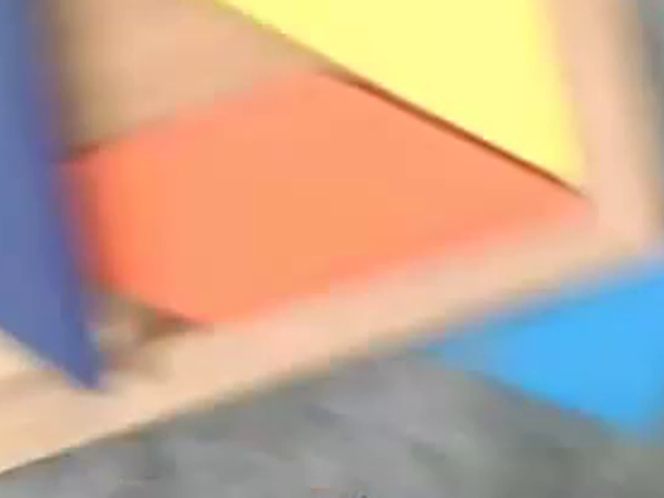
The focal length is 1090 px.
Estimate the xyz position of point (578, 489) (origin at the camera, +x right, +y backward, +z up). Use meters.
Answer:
(0.038, -0.163, -0.037)

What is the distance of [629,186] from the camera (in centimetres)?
13.9

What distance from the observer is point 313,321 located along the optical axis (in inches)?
5.66

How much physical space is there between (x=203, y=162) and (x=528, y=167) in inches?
1.59

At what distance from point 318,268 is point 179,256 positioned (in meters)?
0.017

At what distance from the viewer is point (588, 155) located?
0.450 ft

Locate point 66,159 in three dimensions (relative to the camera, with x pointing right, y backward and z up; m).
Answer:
(-0.032, -0.138, 0.010)

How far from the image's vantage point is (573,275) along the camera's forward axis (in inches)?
5.61

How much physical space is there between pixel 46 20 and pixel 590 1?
2.52 inches

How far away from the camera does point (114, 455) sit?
160 millimetres

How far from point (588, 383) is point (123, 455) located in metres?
0.068

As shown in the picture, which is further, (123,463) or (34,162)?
(123,463)

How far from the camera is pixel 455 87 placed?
13.3 cm

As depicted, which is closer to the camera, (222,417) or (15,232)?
(15,232)

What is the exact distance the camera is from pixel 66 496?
16.1cm

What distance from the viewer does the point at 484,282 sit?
0.467ft

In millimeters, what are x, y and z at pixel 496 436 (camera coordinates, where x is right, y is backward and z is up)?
(24, -160, -28)

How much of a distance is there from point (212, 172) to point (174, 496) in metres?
0.053

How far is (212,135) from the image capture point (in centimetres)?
13.5
